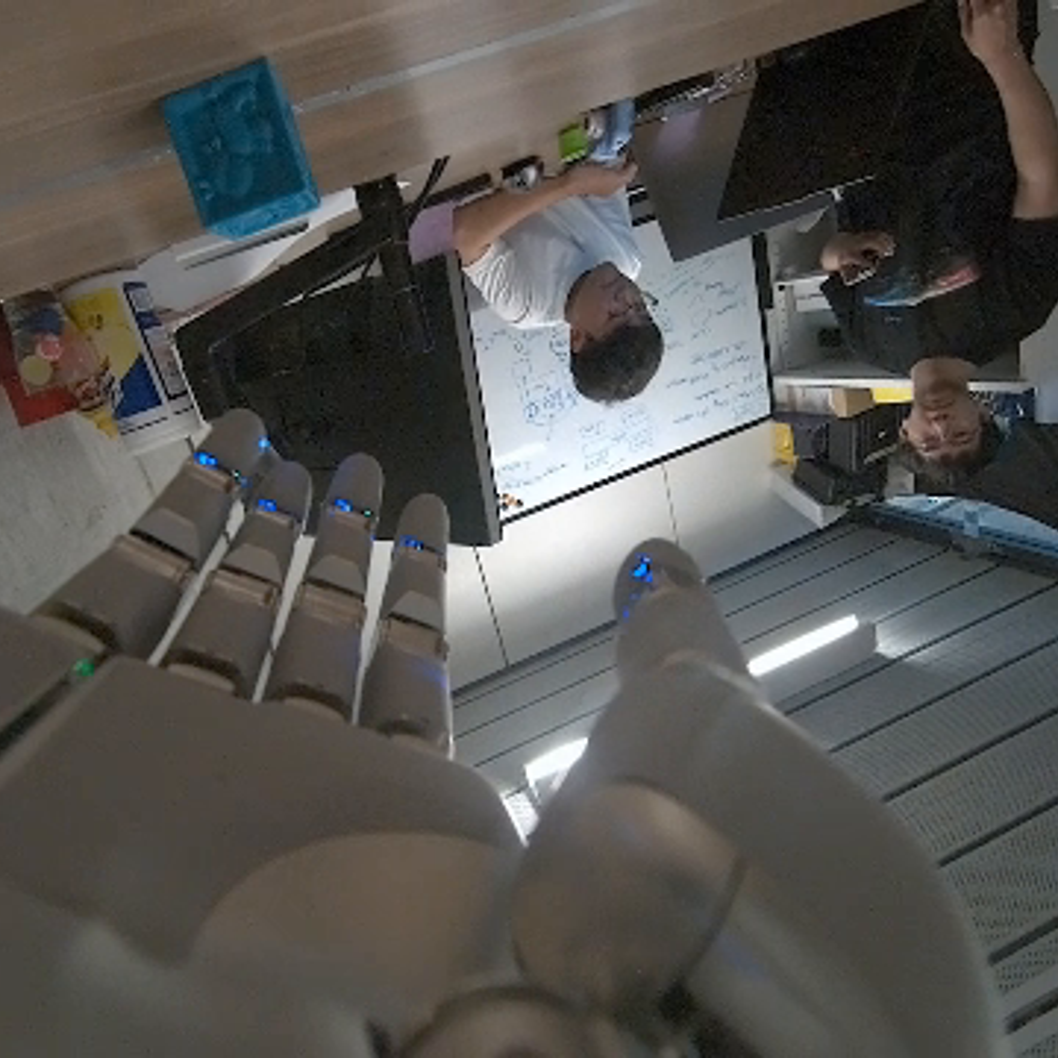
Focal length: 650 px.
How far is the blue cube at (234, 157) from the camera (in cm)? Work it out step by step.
Real size ≈ 5.7 cm
Endpoints: (186, 175), (299, 133)
Size in the image = sqrt((299 - 186)^2 + (175 - 133)^2) = 121 px
Depth = focal length * real size / size in the image = 650 * 5.7 / 121 = 30.6 cm
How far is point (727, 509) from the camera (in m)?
2.851
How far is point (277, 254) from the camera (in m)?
0.892
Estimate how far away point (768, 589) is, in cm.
276.1
